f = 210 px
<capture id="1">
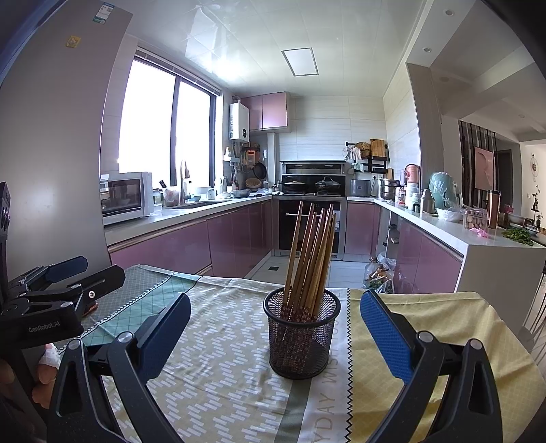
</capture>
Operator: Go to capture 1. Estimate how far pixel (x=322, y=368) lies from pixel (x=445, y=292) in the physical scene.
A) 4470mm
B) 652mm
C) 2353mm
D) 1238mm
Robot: B)
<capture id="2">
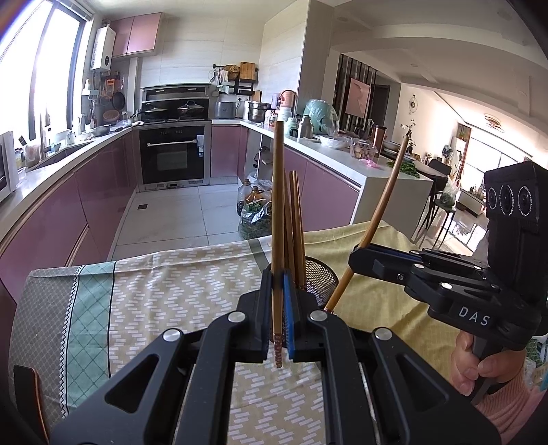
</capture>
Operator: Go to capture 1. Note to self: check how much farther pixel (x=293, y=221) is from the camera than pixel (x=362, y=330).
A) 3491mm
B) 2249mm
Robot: B)
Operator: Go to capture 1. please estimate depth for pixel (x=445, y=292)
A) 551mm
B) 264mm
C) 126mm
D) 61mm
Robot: A)
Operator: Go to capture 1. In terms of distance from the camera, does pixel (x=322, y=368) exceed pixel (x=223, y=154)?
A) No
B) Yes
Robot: A)
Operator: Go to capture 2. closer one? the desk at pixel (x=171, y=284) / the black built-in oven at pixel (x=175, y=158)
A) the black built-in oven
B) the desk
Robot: B)
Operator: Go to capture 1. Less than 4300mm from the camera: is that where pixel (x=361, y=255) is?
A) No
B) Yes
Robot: B)
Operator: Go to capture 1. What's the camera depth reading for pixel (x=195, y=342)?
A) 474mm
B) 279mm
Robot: B)
